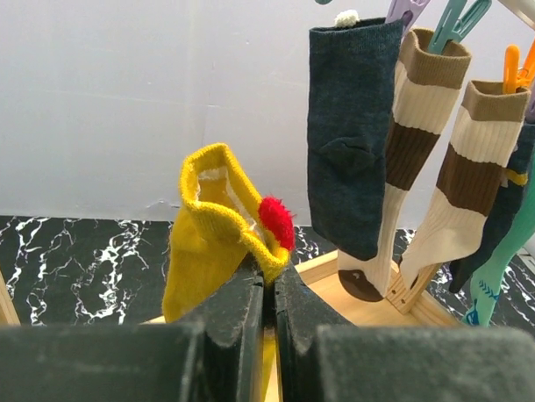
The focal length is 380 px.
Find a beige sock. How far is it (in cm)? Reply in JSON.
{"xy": [491, 110], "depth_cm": 34.4}
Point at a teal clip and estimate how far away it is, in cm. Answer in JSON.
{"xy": [452, 28], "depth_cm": 28.9}
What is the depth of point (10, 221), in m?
0.642
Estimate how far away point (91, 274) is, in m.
0.590
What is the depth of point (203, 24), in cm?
53.7
